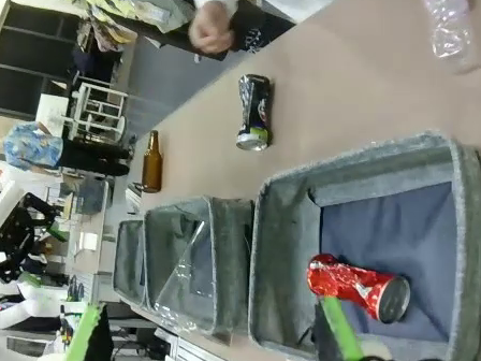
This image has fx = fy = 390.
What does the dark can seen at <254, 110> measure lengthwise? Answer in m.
0.132 metres
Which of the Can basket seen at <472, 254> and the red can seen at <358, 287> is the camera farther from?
The red can
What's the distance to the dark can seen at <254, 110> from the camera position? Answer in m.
0.647 metres
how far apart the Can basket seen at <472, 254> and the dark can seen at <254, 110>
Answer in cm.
45.3 centimetres
